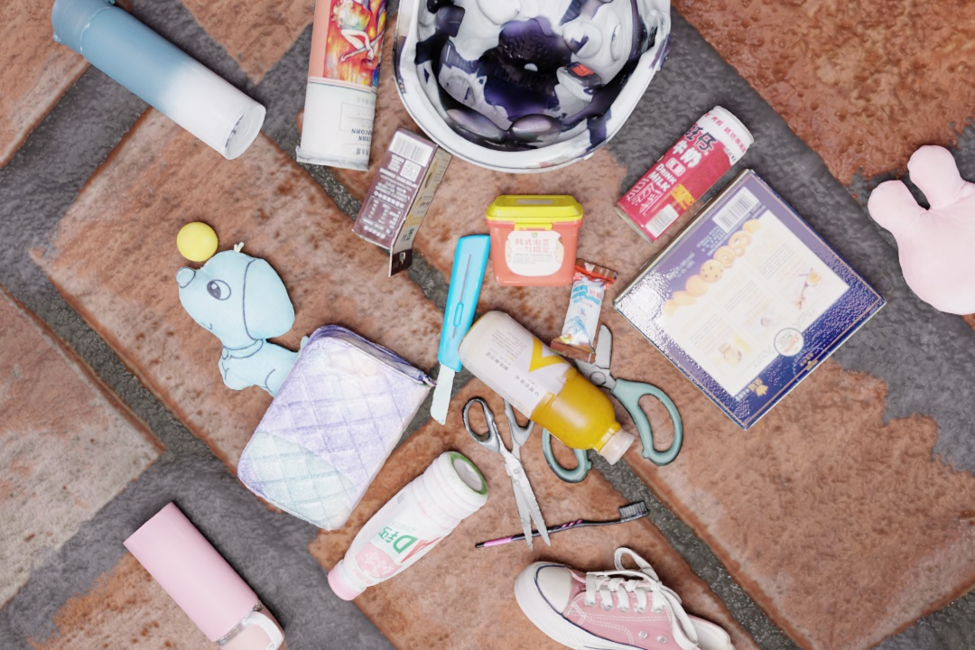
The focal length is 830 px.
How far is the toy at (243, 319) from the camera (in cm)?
85.8
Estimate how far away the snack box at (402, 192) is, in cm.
78.7
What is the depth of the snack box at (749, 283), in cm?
80.0
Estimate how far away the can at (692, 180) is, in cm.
78.3
